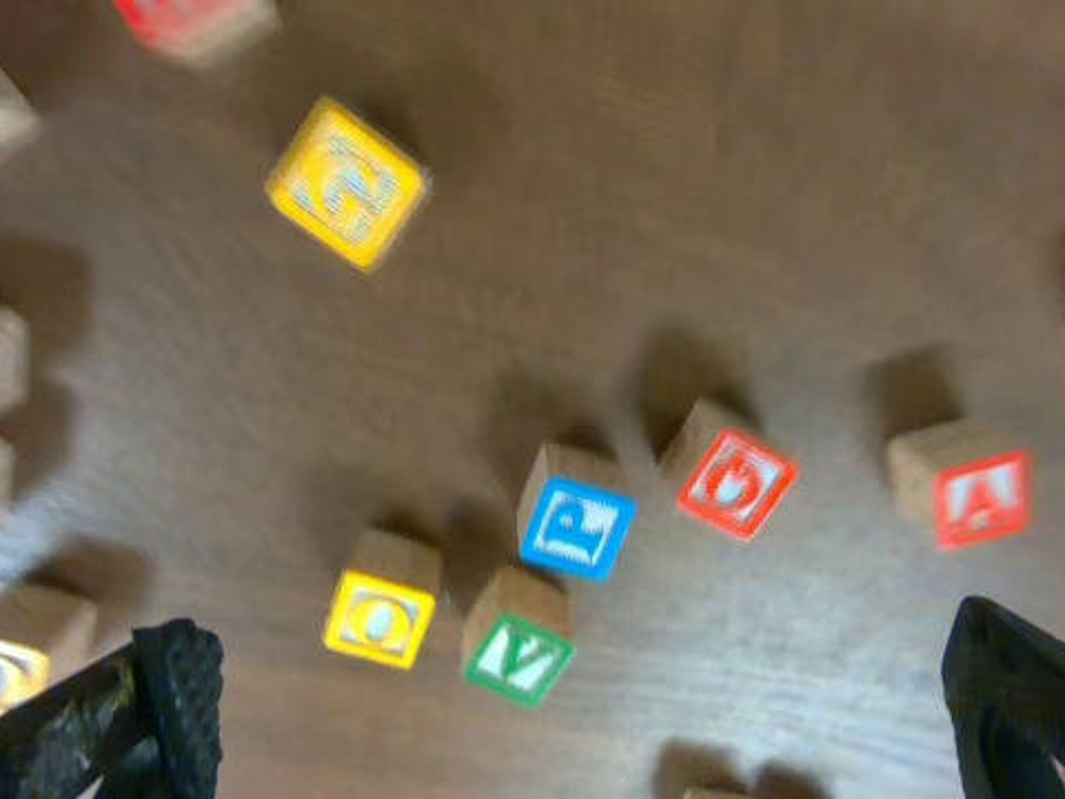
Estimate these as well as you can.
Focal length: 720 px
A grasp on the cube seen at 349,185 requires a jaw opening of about 3.5 centimeters.
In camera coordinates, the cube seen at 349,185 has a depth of 19.5 centimeters.
